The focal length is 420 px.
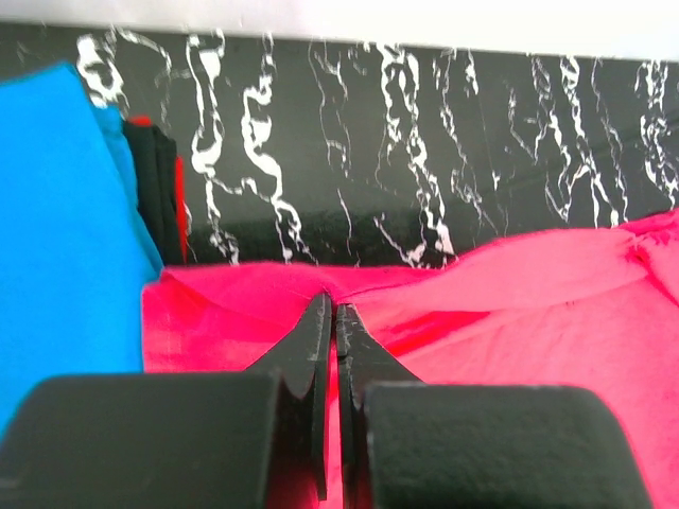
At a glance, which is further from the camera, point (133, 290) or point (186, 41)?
point (186, 41)

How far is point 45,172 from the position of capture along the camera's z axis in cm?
20.1

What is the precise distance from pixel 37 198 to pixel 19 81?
57mm

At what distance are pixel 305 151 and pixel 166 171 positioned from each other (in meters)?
0.113

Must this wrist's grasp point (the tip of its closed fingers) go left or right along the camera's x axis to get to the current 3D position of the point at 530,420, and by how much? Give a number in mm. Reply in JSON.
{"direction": "right", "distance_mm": 17}

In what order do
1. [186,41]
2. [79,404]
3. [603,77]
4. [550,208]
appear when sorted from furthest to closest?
[603,77] → [550,208] → [186,41] → [79,404]

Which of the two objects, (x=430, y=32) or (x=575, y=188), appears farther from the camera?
(x=575, y=188)

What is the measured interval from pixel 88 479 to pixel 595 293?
466mm

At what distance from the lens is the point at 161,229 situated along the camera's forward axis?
0.821 ft

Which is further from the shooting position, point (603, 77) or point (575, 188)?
point (603, 77)

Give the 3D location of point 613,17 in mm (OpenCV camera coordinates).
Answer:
(258, -228, 388)

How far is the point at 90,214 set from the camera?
0.682 feet

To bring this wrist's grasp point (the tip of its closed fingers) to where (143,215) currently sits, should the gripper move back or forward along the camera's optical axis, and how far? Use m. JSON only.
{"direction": "forward", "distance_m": 0.091}

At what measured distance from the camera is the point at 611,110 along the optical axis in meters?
0.459

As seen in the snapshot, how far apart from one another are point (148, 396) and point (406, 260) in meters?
0.325

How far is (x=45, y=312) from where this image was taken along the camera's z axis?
0.205m

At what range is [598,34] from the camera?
41.2 centimetres

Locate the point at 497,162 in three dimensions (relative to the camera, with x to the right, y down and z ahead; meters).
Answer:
(0.149, -0.092, 0.395)

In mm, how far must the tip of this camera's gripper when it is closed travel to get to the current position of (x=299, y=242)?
176

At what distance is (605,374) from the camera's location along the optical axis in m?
0.411

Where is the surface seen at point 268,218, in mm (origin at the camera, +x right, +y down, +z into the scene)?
(-54, -30, 313)

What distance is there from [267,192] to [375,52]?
0.163m

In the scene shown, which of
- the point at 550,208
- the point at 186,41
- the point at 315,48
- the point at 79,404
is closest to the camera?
the point at 79,404

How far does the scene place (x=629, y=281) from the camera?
0.426 metres

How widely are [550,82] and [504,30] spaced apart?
9.0 centimetres

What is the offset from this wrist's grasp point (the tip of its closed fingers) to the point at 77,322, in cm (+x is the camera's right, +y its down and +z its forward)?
(-13.3, 1.4, 6.1)

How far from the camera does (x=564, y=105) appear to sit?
1.426 ft
